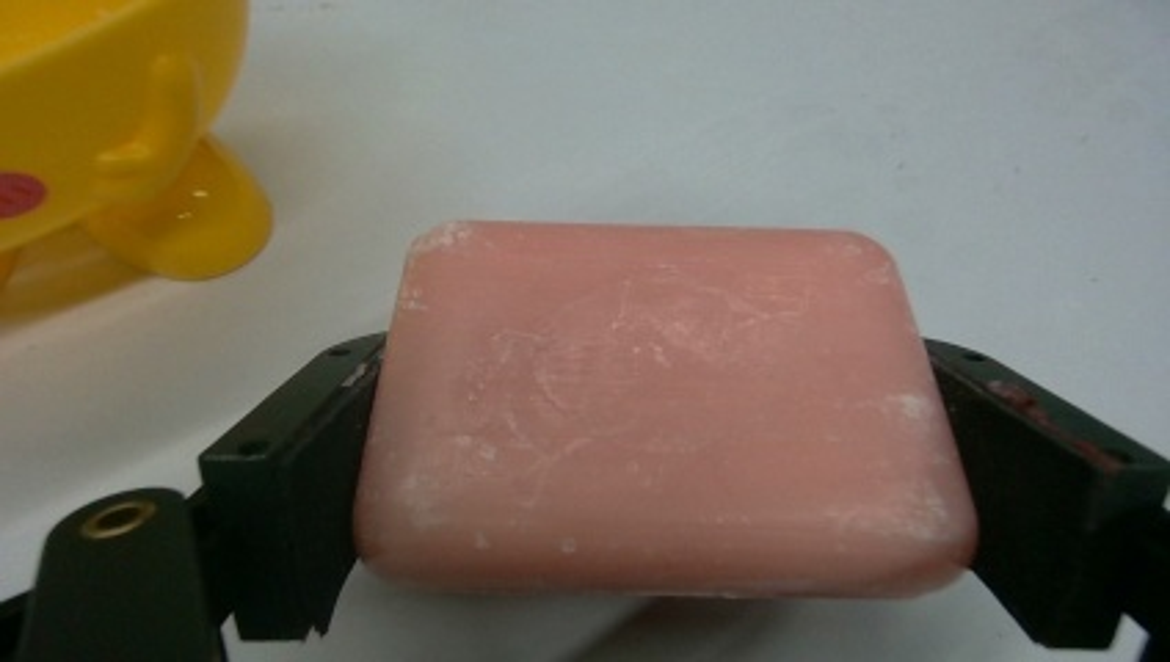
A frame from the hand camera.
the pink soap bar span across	0.049 m
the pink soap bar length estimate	0.071 m
